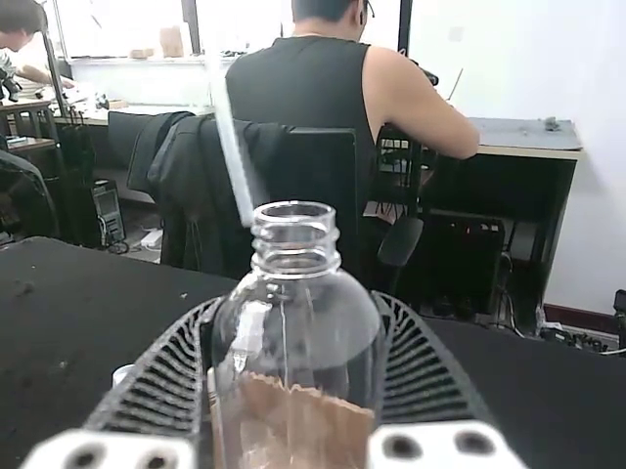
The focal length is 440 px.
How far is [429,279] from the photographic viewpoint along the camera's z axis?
5.855ft

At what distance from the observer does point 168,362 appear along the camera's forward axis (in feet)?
0.33

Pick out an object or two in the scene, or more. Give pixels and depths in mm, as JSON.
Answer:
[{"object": "open bottle", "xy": [292, 338], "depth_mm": 108}]

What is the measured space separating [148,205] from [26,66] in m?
1.02

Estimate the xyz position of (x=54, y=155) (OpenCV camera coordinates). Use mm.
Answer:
(-1284, -374, 2256)

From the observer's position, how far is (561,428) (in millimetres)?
334

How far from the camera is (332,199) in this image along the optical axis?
0.73 metres

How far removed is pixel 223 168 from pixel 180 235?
0.14 m

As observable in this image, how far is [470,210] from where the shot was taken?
69.04 inches

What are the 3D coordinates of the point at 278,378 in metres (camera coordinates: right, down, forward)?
(-0.007, 0.036, 0.107)

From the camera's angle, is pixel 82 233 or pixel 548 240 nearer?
pixel 548 240

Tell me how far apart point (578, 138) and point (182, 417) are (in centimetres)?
178.6

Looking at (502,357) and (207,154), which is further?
(207,154)

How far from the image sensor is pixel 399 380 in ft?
0.32

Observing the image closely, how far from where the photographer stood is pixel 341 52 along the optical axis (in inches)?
30.25

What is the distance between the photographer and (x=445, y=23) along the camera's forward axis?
1730mm

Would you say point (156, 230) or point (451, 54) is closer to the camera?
point (451, 54)

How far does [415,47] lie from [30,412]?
1.82 metres
